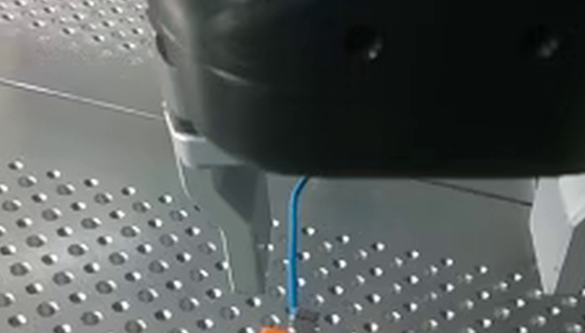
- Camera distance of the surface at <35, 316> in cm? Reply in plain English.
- Close to 36.3 centimeters.
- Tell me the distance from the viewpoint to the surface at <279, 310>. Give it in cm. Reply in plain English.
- 38.8 centimeters from the camera.
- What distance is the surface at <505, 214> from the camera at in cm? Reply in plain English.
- 47.6 centimeters.
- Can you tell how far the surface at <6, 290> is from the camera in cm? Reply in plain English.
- The surface at <6, 290> sits about 37.2 centimeters away.
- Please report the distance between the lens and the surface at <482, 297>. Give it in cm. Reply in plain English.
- Depth: 42.1 centimeters.
